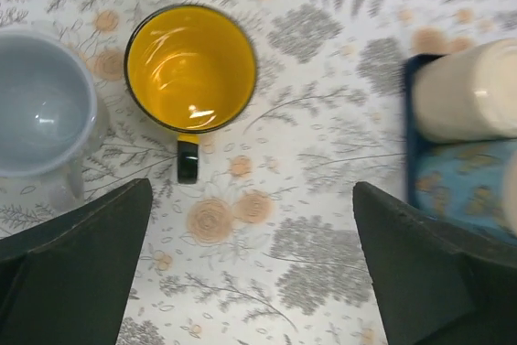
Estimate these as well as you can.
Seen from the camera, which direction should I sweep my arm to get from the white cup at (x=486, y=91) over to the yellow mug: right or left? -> left
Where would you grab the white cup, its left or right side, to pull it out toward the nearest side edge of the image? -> right
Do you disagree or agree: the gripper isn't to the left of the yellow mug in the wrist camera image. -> agree
